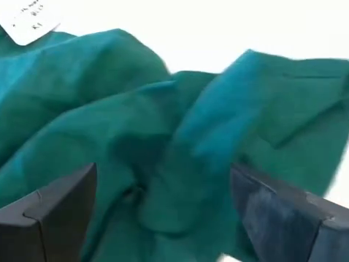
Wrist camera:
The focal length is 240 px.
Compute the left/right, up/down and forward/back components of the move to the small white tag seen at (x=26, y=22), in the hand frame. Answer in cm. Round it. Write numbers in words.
left twelve centimetres, up eight centimetres, forward thirteen centimetres
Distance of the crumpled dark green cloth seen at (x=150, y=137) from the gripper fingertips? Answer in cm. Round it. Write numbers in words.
three centimetres
